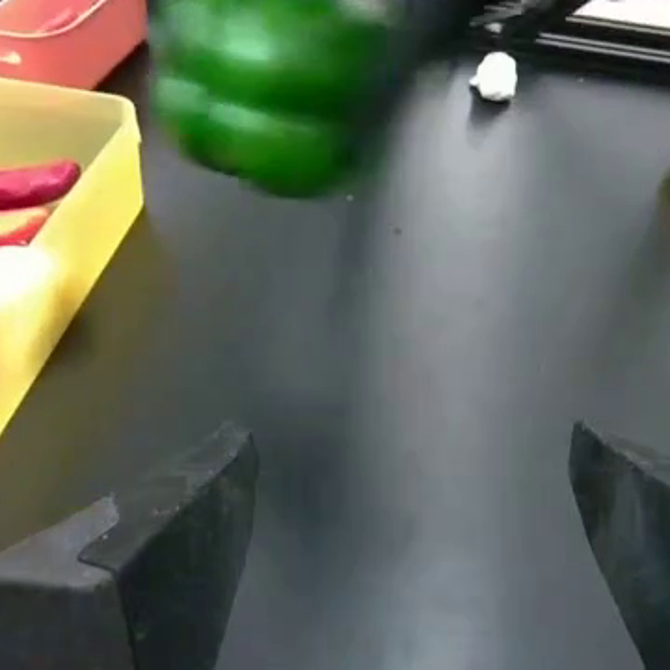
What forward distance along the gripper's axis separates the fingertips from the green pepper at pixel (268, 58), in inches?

3.6in more.

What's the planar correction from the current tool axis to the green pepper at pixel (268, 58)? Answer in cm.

The gripper should go 3.7cm left and 7.3cm up.

